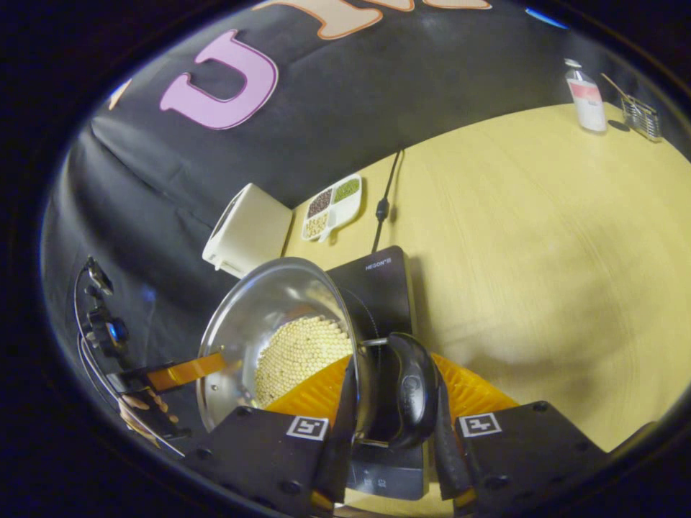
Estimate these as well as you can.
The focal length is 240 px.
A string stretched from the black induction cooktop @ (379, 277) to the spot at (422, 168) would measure 26.8 cm.
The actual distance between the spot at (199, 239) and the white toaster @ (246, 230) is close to 27.9 cm.
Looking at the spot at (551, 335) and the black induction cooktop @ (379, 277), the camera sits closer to the spot at (551, 335).
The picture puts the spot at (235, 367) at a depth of 27.4 cm.
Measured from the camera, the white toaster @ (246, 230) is 44.6 cm away.
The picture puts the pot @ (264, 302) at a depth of 27.7 cm.
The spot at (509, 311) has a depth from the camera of 17.4 cm.
